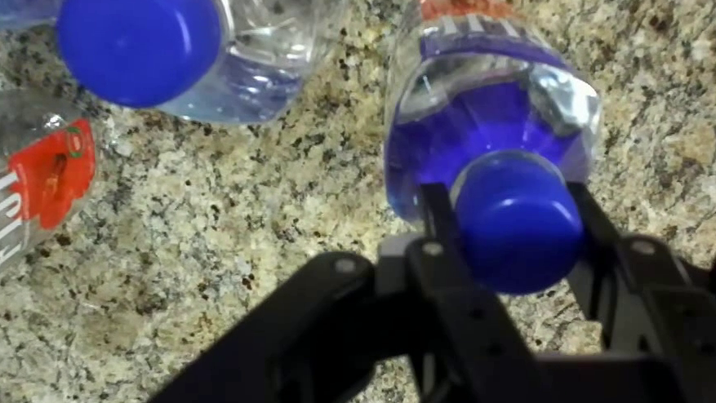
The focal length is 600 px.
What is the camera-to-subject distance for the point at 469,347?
0.090m

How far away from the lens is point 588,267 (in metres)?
0.137

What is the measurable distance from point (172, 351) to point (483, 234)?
29.6cm

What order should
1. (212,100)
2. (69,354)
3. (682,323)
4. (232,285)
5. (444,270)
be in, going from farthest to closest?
(69,354) → (232,285) → (212,100) → (444,270) → (682,323)

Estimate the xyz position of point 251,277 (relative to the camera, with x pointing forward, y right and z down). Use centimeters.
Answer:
(35.8, -6.2, 4.4)

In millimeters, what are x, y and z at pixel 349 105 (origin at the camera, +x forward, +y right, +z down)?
(313, -4, -51)

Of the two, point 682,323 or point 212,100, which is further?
point 212,100

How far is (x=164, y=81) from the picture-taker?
0.425 ft

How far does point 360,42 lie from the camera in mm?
299

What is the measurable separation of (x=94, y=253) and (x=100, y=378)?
0.089 m

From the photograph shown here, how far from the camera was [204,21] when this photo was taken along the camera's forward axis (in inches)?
5.18

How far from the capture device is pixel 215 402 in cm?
8.8

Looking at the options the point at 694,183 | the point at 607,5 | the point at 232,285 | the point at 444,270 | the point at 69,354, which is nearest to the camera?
the point at 444,270

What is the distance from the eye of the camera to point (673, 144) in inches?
12.08

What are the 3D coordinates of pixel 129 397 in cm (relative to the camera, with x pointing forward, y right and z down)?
(39.9, -14.4, 12.4)

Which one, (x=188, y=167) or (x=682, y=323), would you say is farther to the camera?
(x=188, y=167)

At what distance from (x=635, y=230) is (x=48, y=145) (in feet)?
0.989

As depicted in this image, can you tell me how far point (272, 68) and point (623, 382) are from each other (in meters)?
0.120

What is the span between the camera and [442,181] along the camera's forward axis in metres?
0.165

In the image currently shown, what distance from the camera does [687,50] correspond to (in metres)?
0.287

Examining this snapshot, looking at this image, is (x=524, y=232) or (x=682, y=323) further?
(x=524, y=232)

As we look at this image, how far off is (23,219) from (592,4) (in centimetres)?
27.8

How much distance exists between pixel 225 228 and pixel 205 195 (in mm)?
23
